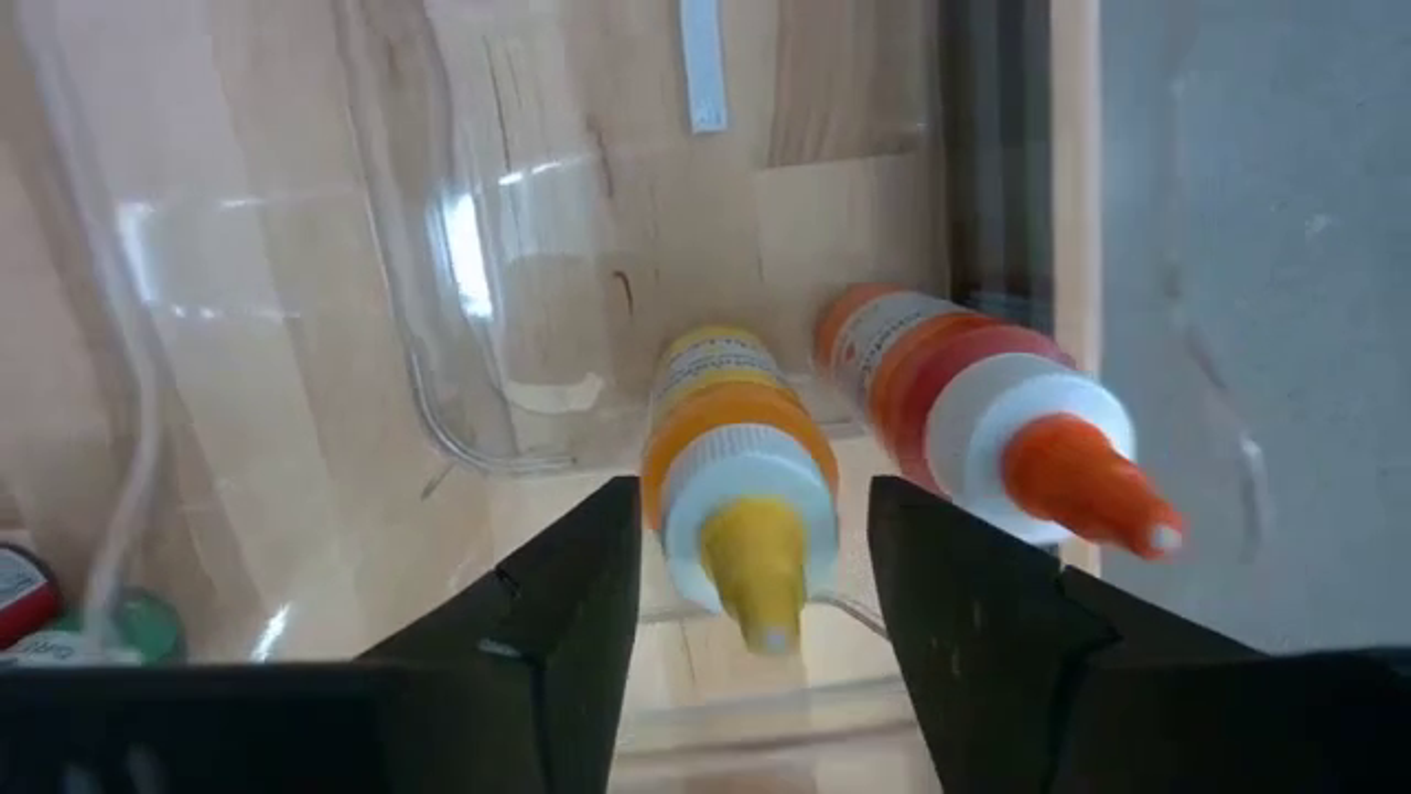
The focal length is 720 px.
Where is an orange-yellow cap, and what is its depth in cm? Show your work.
Location: (1074, 484)
Opposite edges: (1006, 445), (1182, 522)
Size in the image = √((1182 - 1006)² + (522 - 445)²) = 192 px
True size ≈ 2.4 cm
Depth = focal length × true size / size in the image = 720 × 2.4 / 192 = 9.0 cm
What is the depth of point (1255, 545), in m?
0.225
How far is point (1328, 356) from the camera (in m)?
0.212
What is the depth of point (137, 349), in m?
0.196
